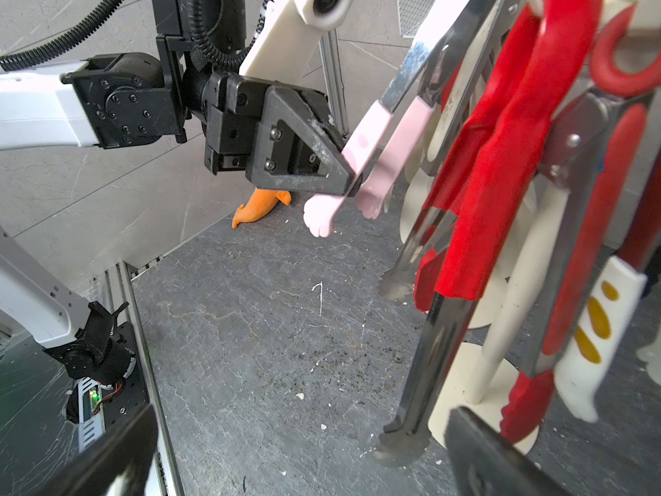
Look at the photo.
- Quick one: point column 506, row 458 or point column 627, row 257, which is farther out from the camera?
- Point column 627, row 257.
- how far away is point column 644, row 394 from the camera in this shot
- About 14.9 in.
- What distance separates point column 262, row 87 from the camera?
- About 7.4 in.
- Distance from point column 627, row 257 to point column 69, row 382?
- About 29.8 in.
